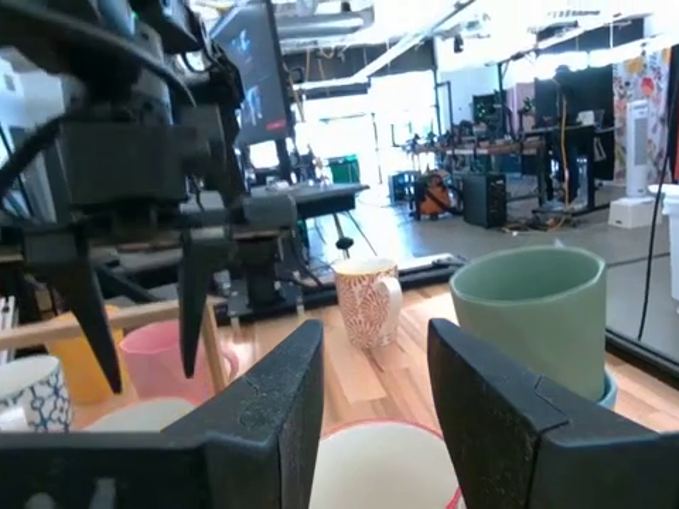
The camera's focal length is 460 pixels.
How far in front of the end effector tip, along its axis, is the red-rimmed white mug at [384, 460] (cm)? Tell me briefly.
Around 8.4 cm forward.
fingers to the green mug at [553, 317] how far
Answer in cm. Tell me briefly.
About 17.2 cm from the green mug at [553, 317].
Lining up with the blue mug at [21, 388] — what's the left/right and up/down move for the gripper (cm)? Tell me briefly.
That's 26.9 cm to the left and 17.5 cm down.
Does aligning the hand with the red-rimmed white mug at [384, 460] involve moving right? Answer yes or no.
Yes.
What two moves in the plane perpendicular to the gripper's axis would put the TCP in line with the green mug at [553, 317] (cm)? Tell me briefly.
It's 10.4 cm to the right and 6.1 cm down.
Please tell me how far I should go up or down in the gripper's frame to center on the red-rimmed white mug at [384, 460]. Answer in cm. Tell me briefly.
It's 12.0 cm down.
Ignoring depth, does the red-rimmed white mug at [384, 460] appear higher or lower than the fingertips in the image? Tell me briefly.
In the image, the red-rimmed white mug at [384, 460] appears lower than the fingertips.
